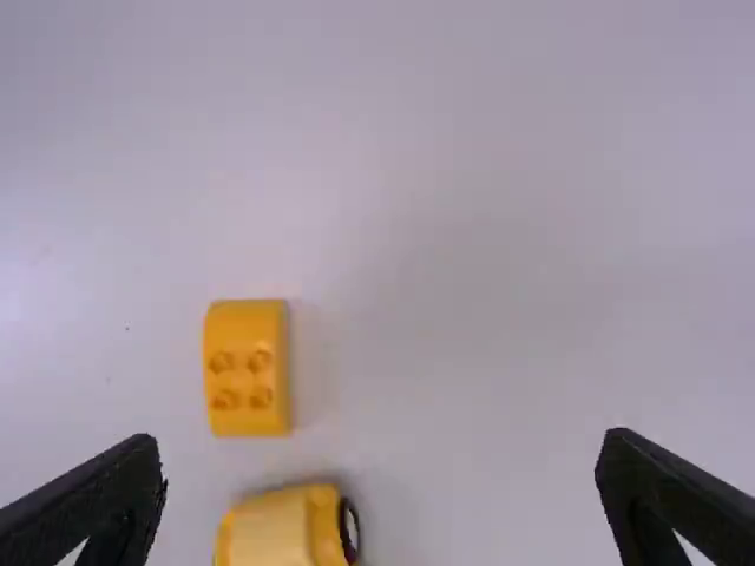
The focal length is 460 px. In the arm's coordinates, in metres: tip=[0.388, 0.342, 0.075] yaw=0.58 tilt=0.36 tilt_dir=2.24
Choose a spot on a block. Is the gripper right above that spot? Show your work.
Block: pixel (244, 348)
Going straight down, the gripper lands at: (390, 344)
Error right in the picture ≈ -0.058 m
Error up in the picture ≈ 0.003 m
Picture right, in the arm's axes = (cos(yaw), sin(yaw)) = (cos(0.58), sin(0.58)) = (0.836, 0.548)
Picture up, in the arm's axes = (-sin(yaw), cos(yaw)) = (-0.548, 0.836)
Move = error right · picture right + error up · picture up = -0.058 · (0.836, 0.548) + 0.003 · (-0.548, 0.836) = (-0.050, -0.029) m
Target = tip + move = (0.388, 0.342) + (-0.050, -0.029) = (0.338, 0.313) m
Length of the move = √((-0.050)² + (-0.029)²) = 0.058 m
Lined up (within 0.02 m)? 0.058 ≥ 0.02, so no
